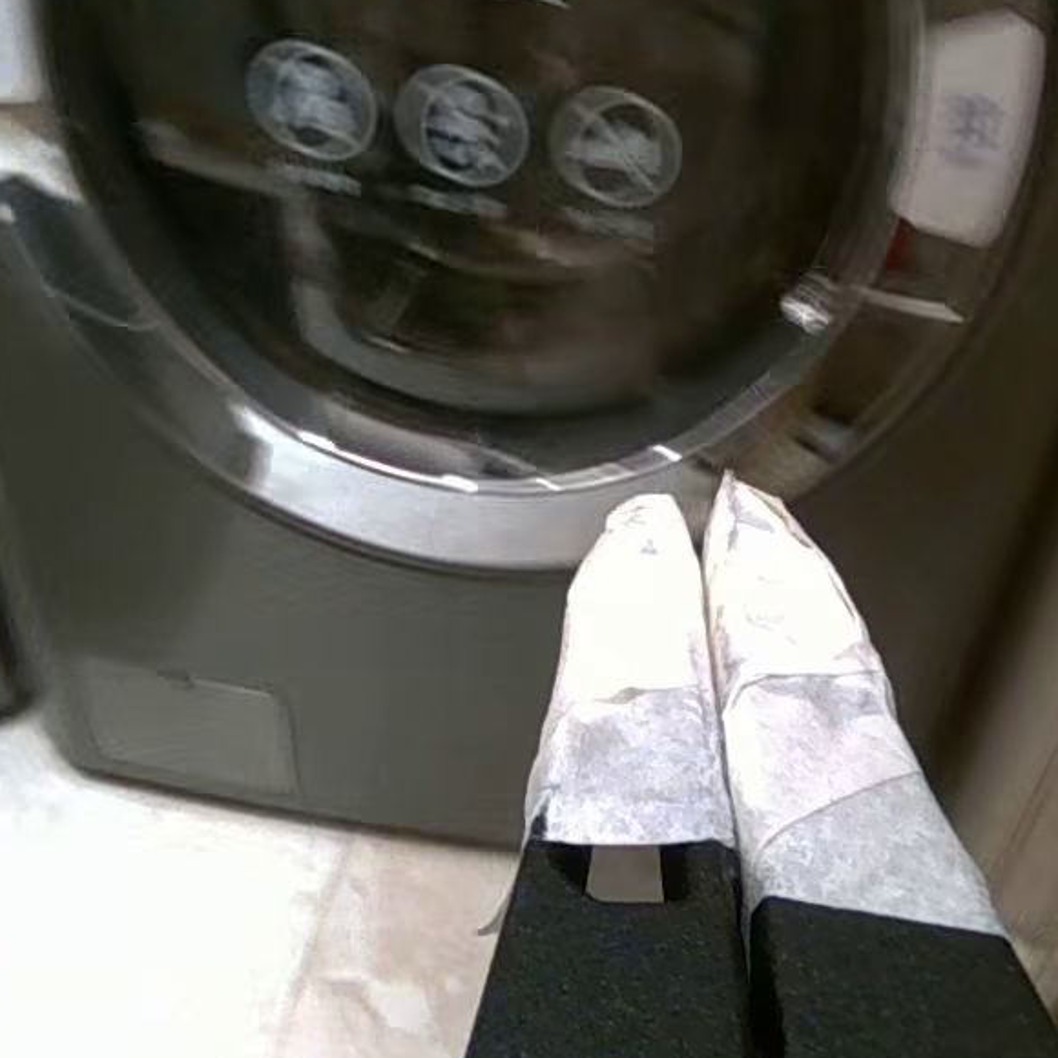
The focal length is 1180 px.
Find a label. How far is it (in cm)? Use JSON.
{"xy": [980, 88], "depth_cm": 54.6}
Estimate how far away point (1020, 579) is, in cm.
78.1
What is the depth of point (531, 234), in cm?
61.2
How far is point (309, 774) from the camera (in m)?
0.877
